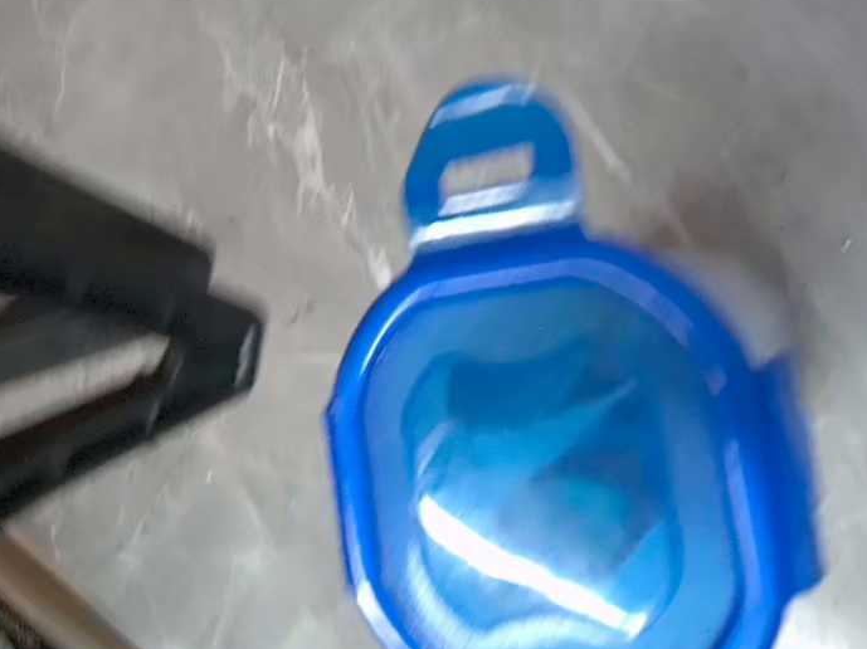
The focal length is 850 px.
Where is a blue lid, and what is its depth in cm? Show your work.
Position in the image: (566, 443)
Edges: (381, 639), (726, 325)
Apparent span = √((726 - 381)² + (639 - 325)²) = 466 px
Actual span ≈ 8.3 cm
Distance from the camera = focal length × actual span / apparent span = 850 × 8.3 / 466 = 15.1 cm
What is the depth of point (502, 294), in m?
0.15
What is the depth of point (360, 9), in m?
0.33
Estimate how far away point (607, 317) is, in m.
0.14
